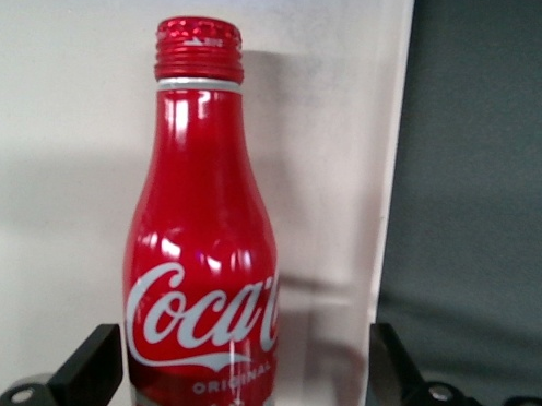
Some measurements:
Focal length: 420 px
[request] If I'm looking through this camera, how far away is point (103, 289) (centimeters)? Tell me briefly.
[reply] The range from the camera to point (103, 289) is 18.3 cm.
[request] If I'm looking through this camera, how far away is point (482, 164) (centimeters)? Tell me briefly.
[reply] The range from the camera to point (482, 164) is 15.9 cm.
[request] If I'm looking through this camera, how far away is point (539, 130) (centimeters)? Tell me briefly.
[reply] The range from the camera to point (539, 130) is 15.5 cm.
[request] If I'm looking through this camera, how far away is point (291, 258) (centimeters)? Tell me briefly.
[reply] The range from the camera to point (291, 258) is 17.1 cm.
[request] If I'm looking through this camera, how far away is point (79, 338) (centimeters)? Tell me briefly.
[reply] The range from the camera to point (79, 338) is 18.8 cm.
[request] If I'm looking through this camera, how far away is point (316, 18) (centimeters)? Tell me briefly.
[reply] The range from the camera to point (316, 18) is 15.6 cm.
